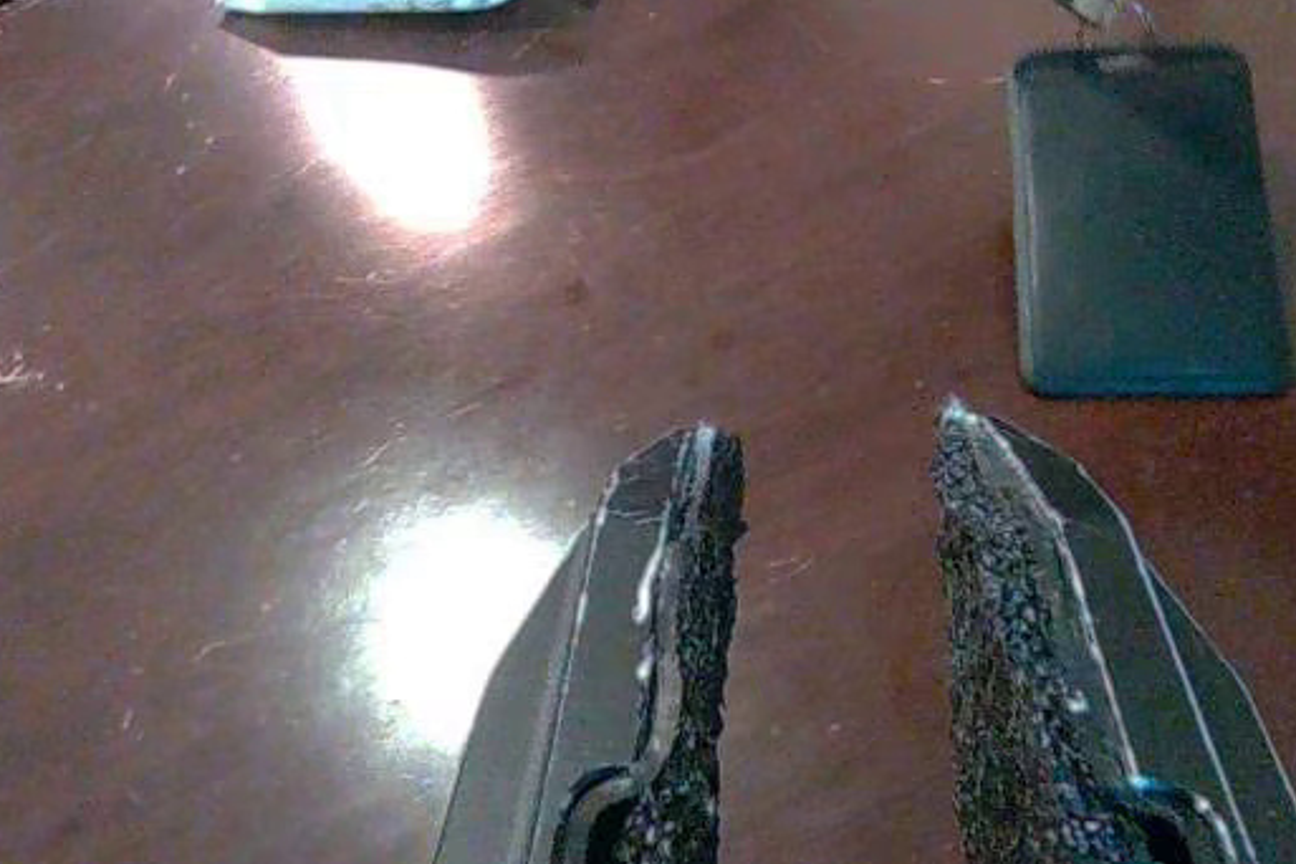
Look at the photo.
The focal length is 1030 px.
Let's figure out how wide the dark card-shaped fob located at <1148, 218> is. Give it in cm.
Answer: 6.4cm
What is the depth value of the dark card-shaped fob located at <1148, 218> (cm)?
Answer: 26.6cm
